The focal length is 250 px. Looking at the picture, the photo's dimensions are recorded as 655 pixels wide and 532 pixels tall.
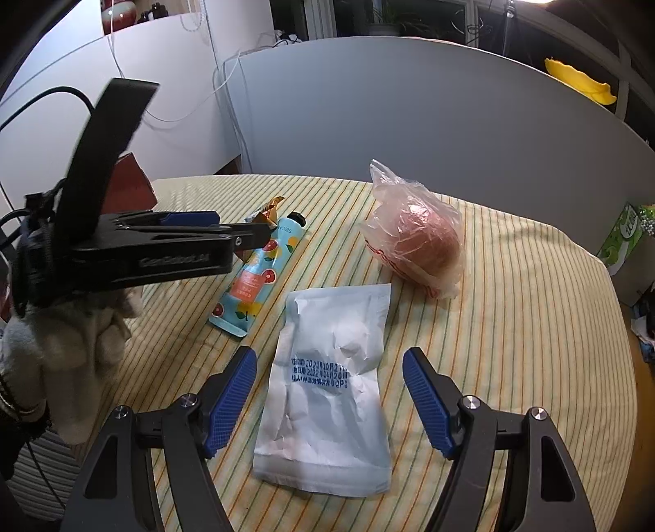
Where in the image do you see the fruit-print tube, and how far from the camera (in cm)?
[255, 278], 17.6 cm

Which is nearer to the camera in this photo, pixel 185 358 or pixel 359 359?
pixel 359 359

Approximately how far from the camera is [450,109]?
1.241 ft

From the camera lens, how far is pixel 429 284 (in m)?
0.153

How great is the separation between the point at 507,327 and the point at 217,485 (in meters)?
0.209

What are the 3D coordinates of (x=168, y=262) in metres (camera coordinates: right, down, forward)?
(-0.067, -0.009, 0.090)

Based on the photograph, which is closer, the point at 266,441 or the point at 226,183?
the point at 266,441

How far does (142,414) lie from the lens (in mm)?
62

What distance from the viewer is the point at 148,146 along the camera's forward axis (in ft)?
1.272

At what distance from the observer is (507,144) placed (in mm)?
373

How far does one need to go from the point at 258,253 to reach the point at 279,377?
0.096m

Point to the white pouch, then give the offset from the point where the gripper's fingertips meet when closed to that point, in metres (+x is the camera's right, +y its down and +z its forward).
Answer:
(332, 388), offset (0.001, 0.017, -0.007)

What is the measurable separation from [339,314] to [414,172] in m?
0.521

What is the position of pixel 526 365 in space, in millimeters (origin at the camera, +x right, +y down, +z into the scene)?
(130, 53, 122)

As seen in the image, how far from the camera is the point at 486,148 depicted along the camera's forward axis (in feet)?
1.333

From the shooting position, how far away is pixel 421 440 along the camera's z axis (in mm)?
109

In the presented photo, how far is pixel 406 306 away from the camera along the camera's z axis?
0.162m

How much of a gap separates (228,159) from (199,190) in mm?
419

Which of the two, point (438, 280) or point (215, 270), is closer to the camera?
point (215, 270)
